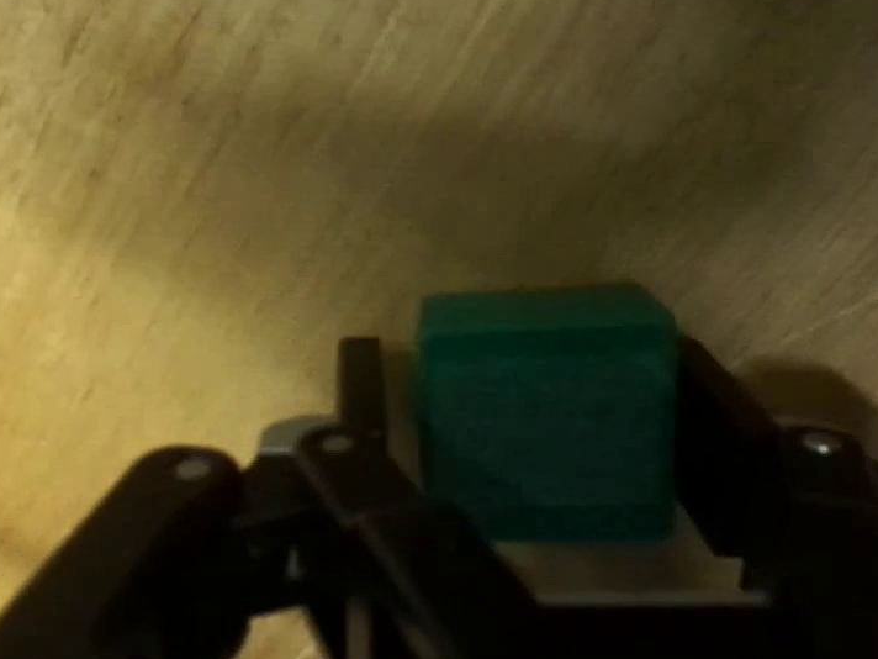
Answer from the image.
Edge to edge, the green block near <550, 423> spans 41 mm.
